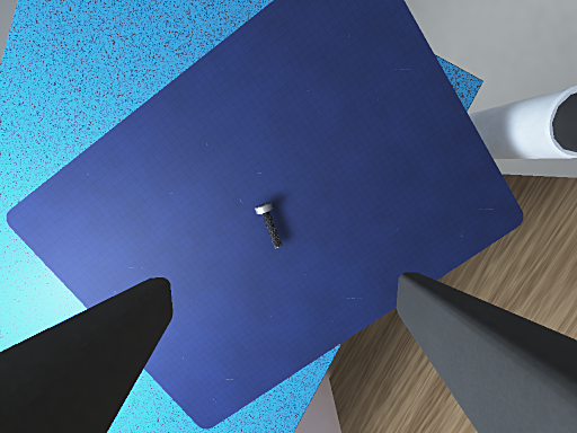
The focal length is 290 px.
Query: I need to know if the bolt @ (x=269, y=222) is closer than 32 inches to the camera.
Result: Yes
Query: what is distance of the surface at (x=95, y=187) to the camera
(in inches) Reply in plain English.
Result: Seen from the camera, the surface at (x=95, y=187) lies at a depth of 14.8 inches.
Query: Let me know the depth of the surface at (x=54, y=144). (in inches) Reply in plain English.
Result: From the lens, the surface at (x=54, y=144) is about 14.4 inches away.
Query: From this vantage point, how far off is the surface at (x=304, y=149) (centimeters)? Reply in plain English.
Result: In camera coordinates, the surface at (x=304, y=149) has a depth of 37.6 centimeters.
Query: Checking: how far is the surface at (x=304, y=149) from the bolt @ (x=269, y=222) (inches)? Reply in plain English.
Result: The surface at (x=304, y=149) and the bolt @ (x=269, y=222) are 4.2 inches apart.
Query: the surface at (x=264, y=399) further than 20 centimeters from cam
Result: Yes
